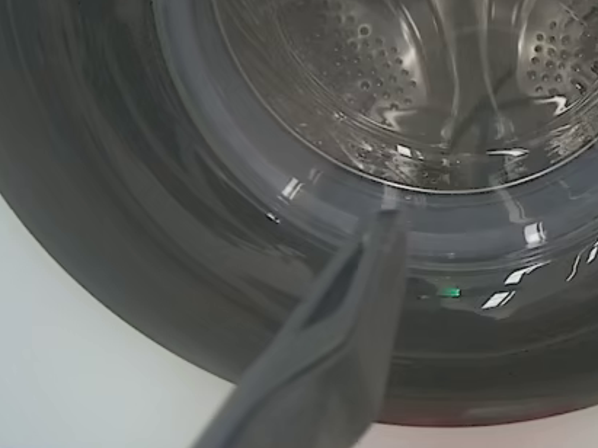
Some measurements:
Depth check: which is nearer the camera, the spot at pixel 262,82 or the spot at pixel 58,380? Answer: spot at pixel 262,82
Please report the distance between the lens and the spot at pixel 357,115. Measure in centimetres. Just the number. Answer: 44.8
Find the depth of the spot at pixel 195,402. Measure in centimetres. Just the number. Answer: 53.7
The spot at pixel 347,57 is how far from the camera (centimetres)? Just the number. Answer: 43.1
the camera and the spot at pixel 277,63 more than 30cm apart? Answer: Yep
